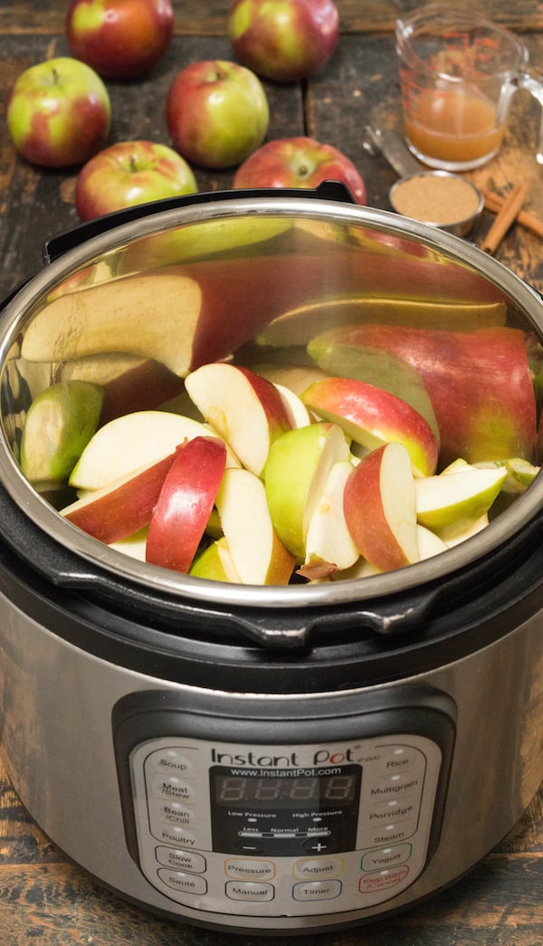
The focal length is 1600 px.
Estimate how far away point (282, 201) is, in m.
0.731
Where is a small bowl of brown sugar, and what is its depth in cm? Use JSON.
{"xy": [438, 201], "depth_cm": 96.5}
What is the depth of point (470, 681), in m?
0.612
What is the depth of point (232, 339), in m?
0.786
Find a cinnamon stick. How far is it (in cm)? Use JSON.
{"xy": [504, 217], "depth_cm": 97.5}
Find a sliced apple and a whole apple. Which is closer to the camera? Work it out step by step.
Sliced apple: pixel (132, 444), depth ≈ 73.1 cm
Whole apple: pixel (299, 167), depth ≈ 96.8 cm
Depths: 73.1 < 96.8
Closer: sliced apple
